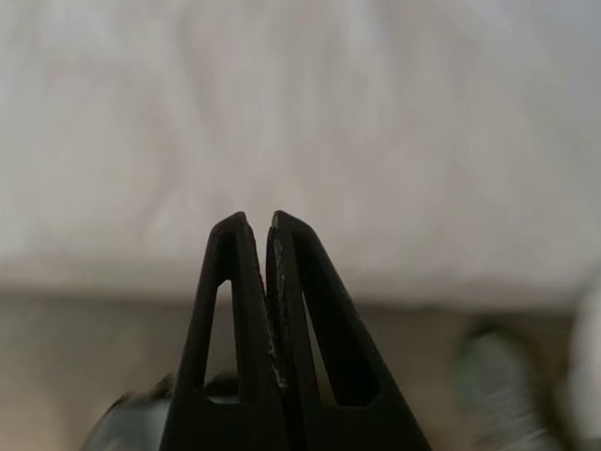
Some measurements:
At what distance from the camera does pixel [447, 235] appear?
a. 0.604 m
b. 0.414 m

b

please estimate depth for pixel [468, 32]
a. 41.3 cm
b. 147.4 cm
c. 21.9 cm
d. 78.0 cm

a

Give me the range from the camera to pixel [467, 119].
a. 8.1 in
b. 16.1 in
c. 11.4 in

b

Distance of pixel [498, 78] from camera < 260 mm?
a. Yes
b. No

b

